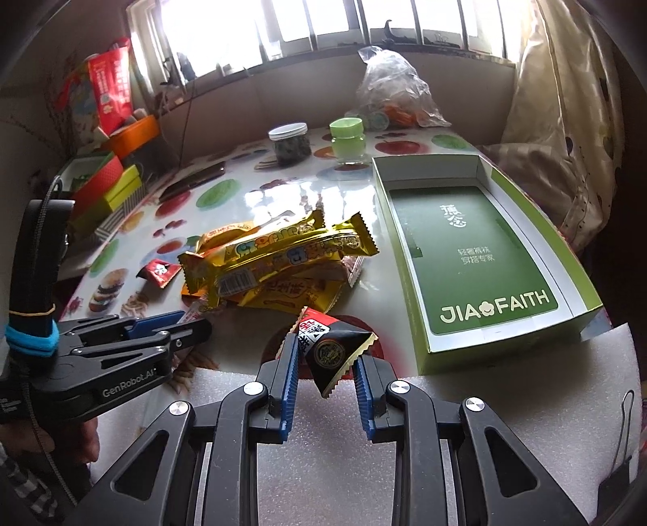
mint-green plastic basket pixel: mint-green plastic basket not found
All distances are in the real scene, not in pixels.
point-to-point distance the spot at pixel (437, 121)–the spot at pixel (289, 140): 30.0 centimetres
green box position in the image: (477, 259)
